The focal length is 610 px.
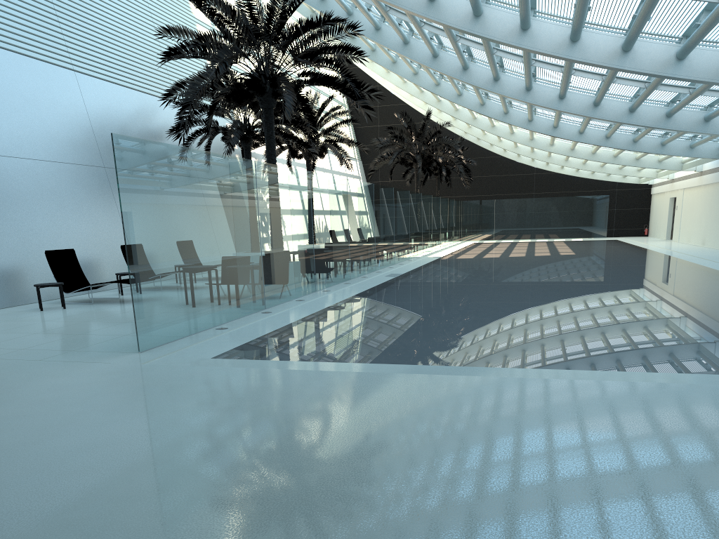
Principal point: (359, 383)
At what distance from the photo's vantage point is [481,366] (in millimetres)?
6763

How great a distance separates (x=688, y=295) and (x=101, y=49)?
17.0 m

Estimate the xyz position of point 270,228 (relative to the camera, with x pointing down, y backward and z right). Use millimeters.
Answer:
(-2936, -11594, -1682)

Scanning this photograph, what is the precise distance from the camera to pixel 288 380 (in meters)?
6.27

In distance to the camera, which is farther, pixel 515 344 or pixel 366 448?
pixel 515 344

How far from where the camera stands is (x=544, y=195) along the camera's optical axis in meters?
40.7

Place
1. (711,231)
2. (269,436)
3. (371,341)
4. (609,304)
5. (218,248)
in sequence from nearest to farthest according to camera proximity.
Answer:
(269,436), (371,341), (218,248), (609,304), (711,231)

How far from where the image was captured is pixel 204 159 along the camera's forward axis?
30.2 ft

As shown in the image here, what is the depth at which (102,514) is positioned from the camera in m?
3.44

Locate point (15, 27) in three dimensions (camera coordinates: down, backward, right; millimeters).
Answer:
(-8553, -14687, -8246)

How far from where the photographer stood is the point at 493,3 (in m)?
11.8

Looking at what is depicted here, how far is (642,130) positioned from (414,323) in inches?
634

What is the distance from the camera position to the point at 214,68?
42.3 feet

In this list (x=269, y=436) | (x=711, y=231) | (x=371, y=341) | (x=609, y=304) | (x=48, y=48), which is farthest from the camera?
(x=711, y=231)

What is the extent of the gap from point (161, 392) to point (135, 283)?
2.39 metres

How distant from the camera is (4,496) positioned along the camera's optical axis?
3724 millimetres

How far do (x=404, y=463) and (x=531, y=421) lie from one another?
130 centimetres

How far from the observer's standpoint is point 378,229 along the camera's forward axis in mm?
19511

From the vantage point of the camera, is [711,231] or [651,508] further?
[711,231]

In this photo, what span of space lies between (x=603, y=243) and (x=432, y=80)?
1464 cm

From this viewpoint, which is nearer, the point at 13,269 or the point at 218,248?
the point at 218,248

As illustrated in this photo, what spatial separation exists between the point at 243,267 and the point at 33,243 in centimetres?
657

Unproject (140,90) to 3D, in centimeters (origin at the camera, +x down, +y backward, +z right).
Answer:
(-916, -1916, -685)
